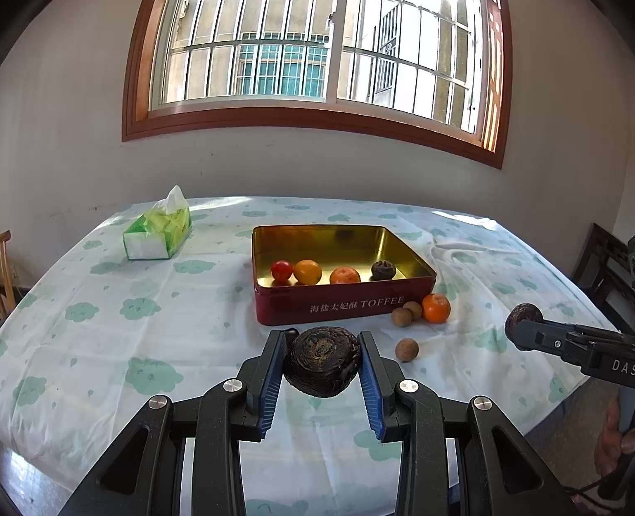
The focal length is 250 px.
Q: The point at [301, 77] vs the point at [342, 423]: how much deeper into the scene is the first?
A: about 66.1 cm
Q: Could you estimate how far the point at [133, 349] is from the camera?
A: about 21.0 cm
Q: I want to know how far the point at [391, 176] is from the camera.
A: about 85.9 cm
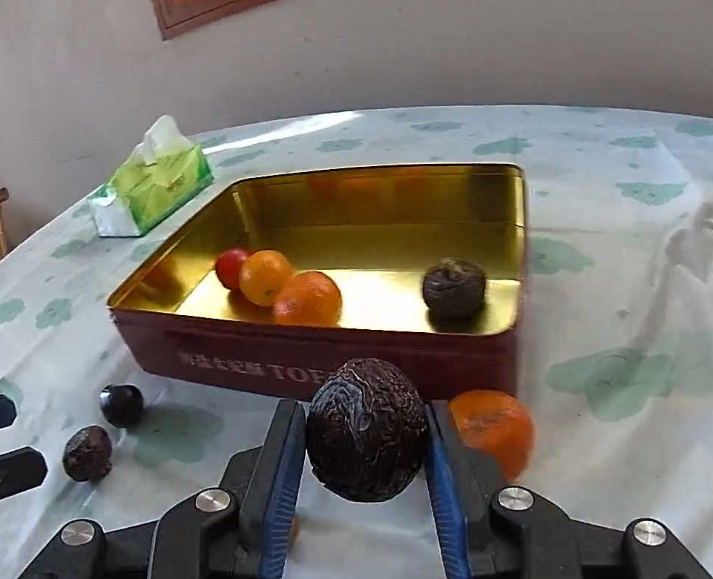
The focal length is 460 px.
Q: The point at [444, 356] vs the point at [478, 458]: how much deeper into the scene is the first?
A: about 8.9 cm
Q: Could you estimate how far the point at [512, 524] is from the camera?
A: about 6.7 cm
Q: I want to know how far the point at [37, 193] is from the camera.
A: about 154.6 cm
